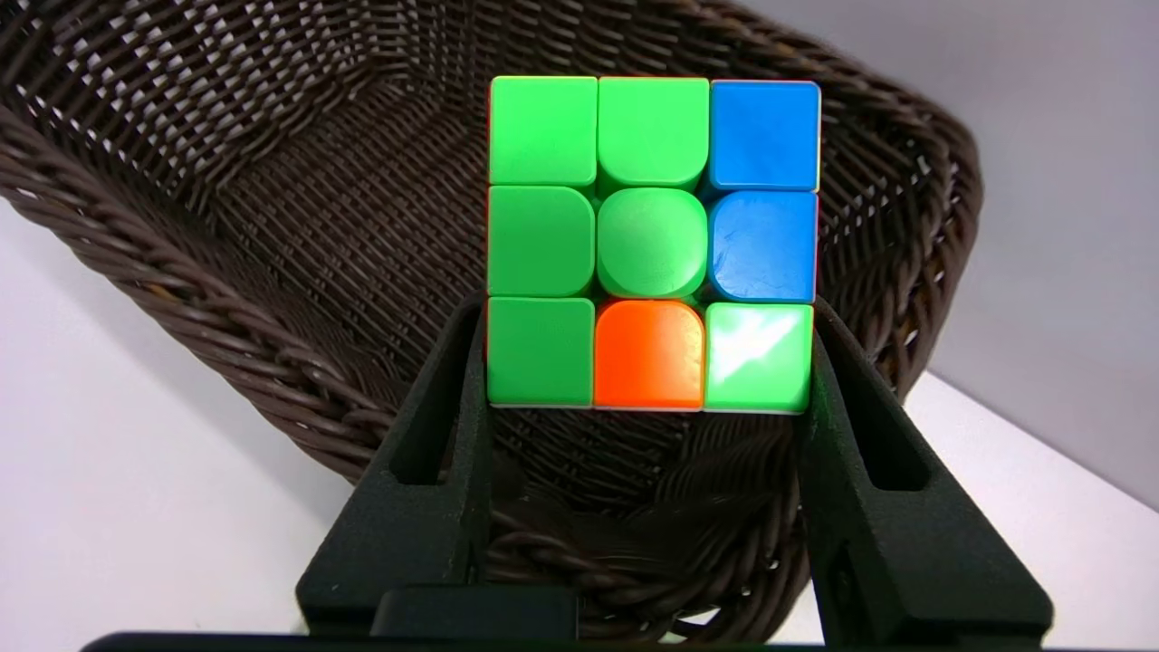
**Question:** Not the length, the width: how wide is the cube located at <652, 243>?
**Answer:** Around 2.1 cm

